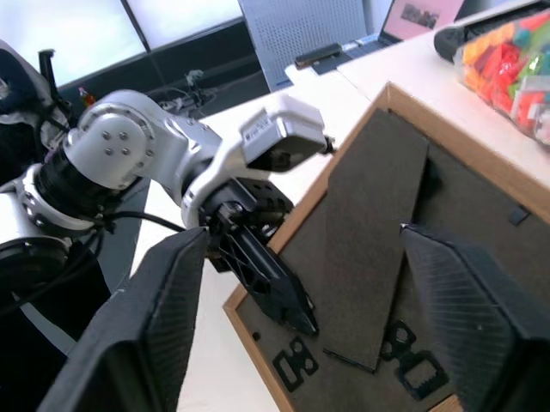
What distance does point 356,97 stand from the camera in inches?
21.28

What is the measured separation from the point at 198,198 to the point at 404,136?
13.3 centimetres

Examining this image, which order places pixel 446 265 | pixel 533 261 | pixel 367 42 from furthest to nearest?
pixel 367 42, pixel 533 261, pixel 446 265

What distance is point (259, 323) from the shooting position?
0.200 meters

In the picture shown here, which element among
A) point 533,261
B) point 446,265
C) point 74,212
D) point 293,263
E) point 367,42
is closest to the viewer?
point 446,265

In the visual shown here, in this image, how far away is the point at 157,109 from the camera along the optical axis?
24.6 centimetres

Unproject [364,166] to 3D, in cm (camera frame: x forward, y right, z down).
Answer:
(16.6, 4.6, -1.9)

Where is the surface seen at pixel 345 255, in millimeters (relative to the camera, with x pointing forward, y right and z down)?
(165, 36, 24)

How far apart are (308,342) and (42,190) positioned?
22.3cm

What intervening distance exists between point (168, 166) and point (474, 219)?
0.642 feet

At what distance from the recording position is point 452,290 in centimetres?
7.7

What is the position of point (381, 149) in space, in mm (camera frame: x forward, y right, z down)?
(161, 53, -27)

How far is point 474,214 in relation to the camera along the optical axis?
5.32 inches

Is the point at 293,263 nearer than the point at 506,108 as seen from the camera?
Yes

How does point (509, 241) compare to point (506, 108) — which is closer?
point (509, 241)

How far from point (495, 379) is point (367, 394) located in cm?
10.7

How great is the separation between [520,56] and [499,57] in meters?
0.023

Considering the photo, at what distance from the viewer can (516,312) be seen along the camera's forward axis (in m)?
0.061

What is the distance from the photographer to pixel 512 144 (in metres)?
0.372

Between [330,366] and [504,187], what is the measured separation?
0.371ft

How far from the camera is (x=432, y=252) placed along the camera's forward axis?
0.085 m

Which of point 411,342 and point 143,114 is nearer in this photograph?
point 411,342

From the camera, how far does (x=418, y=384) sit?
14.0 cm
